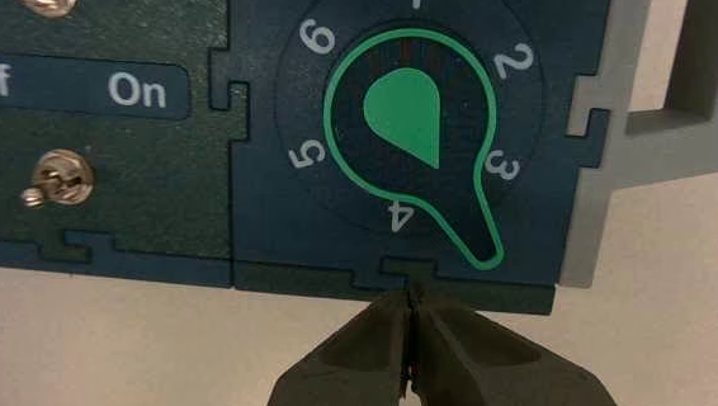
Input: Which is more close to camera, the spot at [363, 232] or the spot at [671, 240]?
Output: spot at [363, 232]
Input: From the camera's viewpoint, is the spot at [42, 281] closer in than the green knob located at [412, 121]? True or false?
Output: false
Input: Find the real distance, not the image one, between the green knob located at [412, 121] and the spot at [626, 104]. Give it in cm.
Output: 6.1
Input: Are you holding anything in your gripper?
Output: No, I can't see anything held in my gripper.
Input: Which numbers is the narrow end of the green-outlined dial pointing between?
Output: The narrow end of the dial is pointing between 3 and 4.
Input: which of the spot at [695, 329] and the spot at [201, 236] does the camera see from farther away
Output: spot at [695, 329]
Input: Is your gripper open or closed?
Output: Closed, or very nearly so.
